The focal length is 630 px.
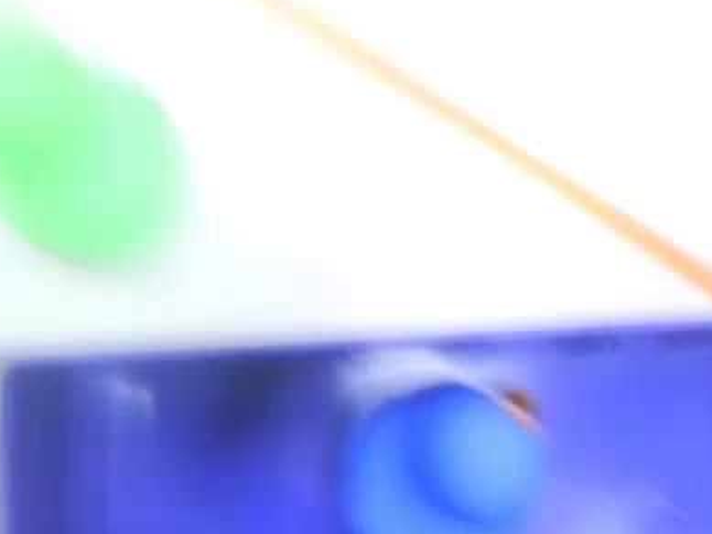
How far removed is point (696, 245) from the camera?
0.25 m

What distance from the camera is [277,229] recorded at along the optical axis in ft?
0.80

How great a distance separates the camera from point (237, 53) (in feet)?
0.88

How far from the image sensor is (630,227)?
25.4 centimetres

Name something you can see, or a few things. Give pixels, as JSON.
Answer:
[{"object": "blue duck", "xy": [443, 481]}]

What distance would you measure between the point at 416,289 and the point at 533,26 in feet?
0.41

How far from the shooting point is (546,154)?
0.26 meters

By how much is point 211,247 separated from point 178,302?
24 millimetres

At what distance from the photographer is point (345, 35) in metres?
0.27

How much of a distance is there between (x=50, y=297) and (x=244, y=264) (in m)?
0.07

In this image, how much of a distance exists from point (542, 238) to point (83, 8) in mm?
197

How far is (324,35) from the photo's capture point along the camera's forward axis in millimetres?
273

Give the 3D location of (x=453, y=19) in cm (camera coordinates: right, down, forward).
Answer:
(4.0, -9.9, 27.8)

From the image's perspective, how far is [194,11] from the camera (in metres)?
0.27

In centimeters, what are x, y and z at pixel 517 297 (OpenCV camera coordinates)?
(6.1, 1.1, 24.1)
